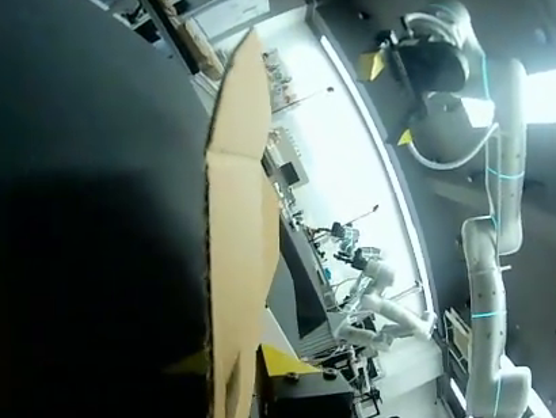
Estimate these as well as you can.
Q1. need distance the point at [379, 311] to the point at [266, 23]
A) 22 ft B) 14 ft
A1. B

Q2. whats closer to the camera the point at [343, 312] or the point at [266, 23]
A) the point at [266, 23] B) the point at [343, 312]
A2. B

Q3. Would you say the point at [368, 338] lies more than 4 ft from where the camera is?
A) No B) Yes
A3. B

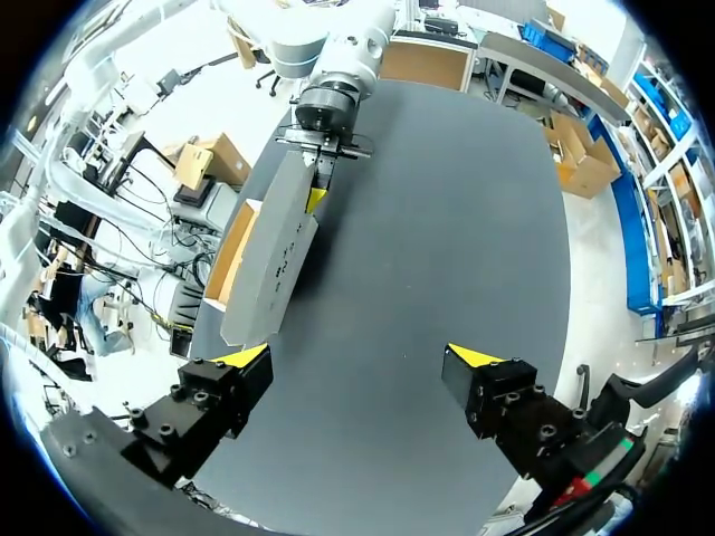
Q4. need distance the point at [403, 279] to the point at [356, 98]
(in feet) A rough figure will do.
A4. 1 ft.

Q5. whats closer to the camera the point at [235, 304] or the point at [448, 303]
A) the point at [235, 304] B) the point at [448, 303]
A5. A

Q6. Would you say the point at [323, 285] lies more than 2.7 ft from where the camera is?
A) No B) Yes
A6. A

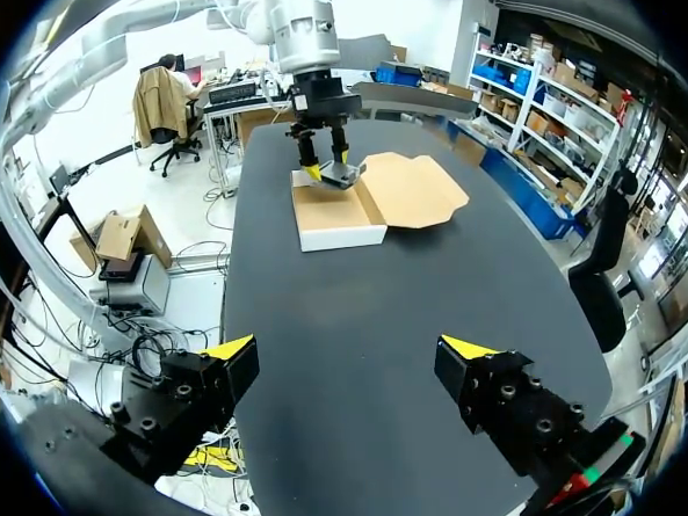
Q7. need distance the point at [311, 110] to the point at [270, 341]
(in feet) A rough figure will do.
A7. 1 ft.

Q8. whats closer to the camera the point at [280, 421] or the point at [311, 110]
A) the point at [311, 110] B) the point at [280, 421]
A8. B

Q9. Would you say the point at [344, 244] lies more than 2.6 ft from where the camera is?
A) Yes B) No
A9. B

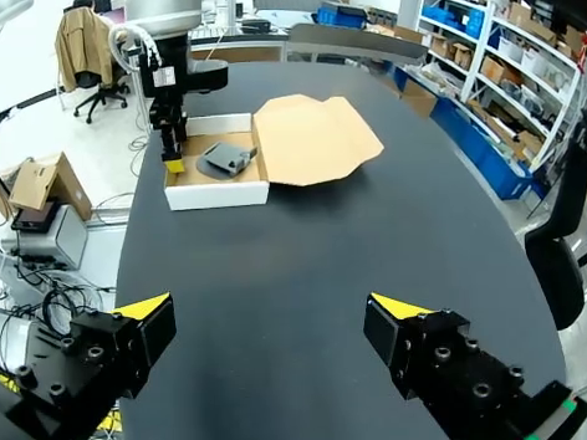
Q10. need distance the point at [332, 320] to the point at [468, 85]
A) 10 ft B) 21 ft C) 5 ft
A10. A

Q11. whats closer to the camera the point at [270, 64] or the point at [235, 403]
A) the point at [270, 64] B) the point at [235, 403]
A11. B

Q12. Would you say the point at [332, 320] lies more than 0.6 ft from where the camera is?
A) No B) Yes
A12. B

